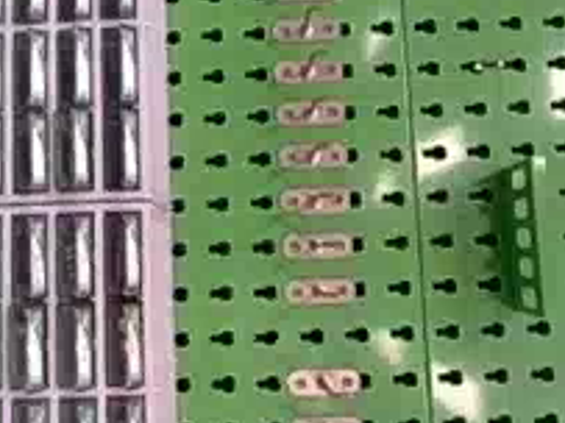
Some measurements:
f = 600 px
Q1. am i right that pixel (23, 329) is further from camera than pixel (494, 59)
A1. No

Q2. What is the direct line distance between pixel (23, 329) and pixel (418, 62)?
A2. 0.511 metres

Q3. Looking at this photo, what's the depth of pixel (349, 132)?
A3. 0.696 metres

